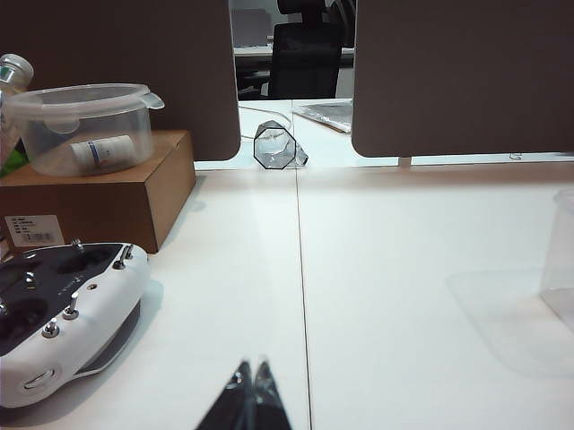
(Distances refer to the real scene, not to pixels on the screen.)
- line length the spot at pixel x=258, y=110 to the spot at pixel x=463, y=258: 843 millimeters.
- the spot at pixel x=258, y=110 depth: 1170 millimeters.
- the spot at pixel x=144, y=232 camera distance: 468 millimeters.
- measured depth of the spot at pixel x=87, y=162: 454 millimeters.
- depth at the spot at pixel x=84, y=251: 370 millimeters.
- the spot at pixel x=17, y=30 depth estimate: 592 millimeters.
